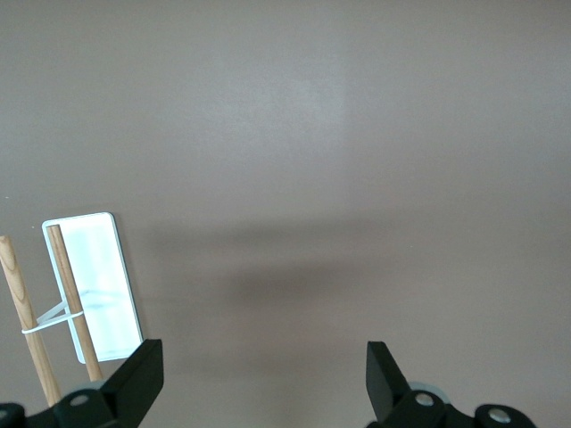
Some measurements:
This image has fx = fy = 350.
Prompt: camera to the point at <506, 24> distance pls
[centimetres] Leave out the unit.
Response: 48.7

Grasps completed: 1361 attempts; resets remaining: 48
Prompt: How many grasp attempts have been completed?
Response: 1361 attempts

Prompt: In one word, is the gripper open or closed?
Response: Open

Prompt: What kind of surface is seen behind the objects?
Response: It is a plain, smooth grey-brown surface with soft shadows.

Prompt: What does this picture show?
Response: Two black gripper fingers reach in from the bottom edge over a plain grey-brown surface, with two wooden rods and a pale rectangular panel joined by a white piece at the left.

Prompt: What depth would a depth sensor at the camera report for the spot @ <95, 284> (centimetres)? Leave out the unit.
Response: 54.4

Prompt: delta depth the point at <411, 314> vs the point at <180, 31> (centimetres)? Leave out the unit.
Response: 8.7

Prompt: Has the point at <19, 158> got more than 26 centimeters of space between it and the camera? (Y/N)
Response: Y

